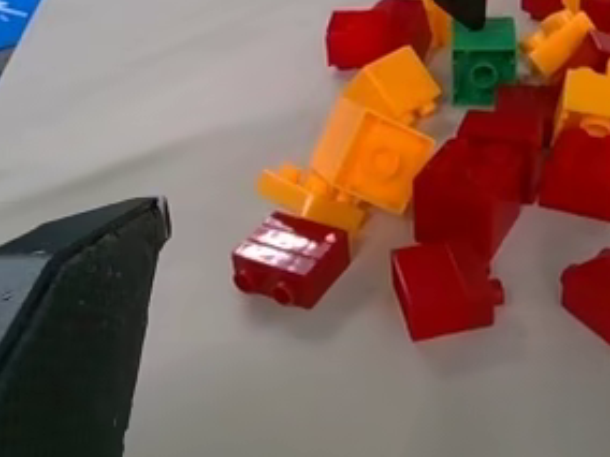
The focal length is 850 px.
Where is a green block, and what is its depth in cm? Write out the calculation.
Pixel: (484, 52)
Edges: (454, 62), (516, 62)
Apparent span = 516 - 454 = 62 px
True span ≈ 2.8 cm
Distance from the camera = focal length * true span / apparent span = 850 * 2.8 / 62 = 38.4 cm
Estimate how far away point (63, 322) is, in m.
0.073
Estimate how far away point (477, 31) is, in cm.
39.2
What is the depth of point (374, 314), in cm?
28.4
